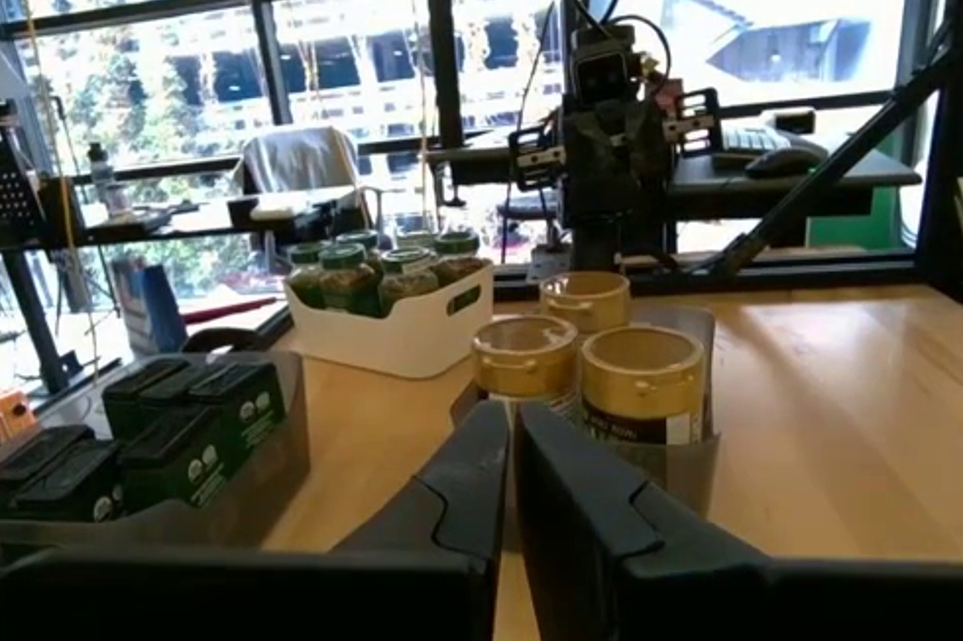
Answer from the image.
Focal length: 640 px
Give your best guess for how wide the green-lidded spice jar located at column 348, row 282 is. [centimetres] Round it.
5 centimeters.

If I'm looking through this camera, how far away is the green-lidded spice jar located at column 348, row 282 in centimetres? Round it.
59 centimeters.

